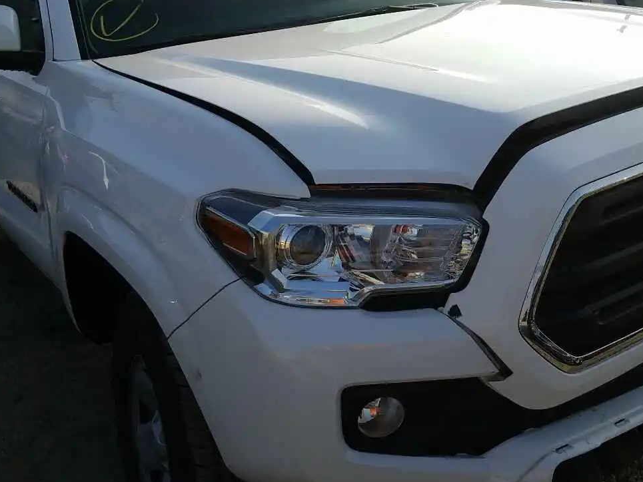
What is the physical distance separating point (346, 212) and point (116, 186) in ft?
2.24

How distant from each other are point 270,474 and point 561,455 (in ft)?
1.88

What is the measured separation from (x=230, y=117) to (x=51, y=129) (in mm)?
884

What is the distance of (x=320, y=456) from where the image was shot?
5.94 ft

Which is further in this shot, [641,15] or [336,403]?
[641,15]

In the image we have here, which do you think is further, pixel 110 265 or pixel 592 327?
pixel 110 265

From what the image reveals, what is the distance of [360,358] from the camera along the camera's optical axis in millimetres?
1757

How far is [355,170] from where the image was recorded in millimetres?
1825

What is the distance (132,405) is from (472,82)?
1.18 m

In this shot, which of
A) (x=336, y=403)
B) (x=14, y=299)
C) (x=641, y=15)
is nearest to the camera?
(x=336, y=403)

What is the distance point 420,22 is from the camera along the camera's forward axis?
2949 millimetres

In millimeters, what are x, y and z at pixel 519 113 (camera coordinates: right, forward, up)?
(396, 1871, 255)

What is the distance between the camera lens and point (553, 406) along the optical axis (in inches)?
74.2

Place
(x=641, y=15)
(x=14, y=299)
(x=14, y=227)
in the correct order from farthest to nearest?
(x=14, y=299), (x=14, y=227), (x=641, y=15)

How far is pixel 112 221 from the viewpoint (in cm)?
225

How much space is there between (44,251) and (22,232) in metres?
0.34

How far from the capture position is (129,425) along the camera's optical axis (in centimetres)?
248

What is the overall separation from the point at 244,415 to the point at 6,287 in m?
3.41

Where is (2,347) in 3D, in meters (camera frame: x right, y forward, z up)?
(-1.39, 4.14, -0.46)

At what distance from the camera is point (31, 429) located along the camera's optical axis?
133 inches

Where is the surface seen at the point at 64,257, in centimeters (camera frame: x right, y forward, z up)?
(-72, 267, -5)

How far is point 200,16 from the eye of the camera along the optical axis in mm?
3006

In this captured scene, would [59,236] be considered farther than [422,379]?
Yes
